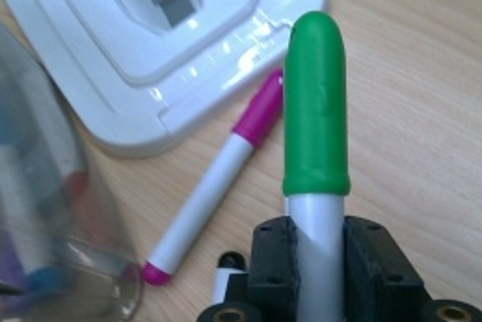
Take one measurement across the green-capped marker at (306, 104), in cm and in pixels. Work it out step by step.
True size ≈ 1.5 cm
Edges: (285, 104), (345, 104)
Apparent size = 345 - 285 = 60 px
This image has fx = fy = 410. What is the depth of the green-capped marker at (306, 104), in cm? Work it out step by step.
Depth = focal length * true size / apparent size = 410 * 1.5 / 60 = 10.2 cm
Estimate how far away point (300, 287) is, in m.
0.095
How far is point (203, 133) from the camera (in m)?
0.236
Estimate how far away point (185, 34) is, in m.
0.244
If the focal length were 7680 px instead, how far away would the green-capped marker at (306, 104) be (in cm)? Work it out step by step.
Depth = focal length * true size / apparent size = 7680 * 1.5 / 60 = 192.0 cm
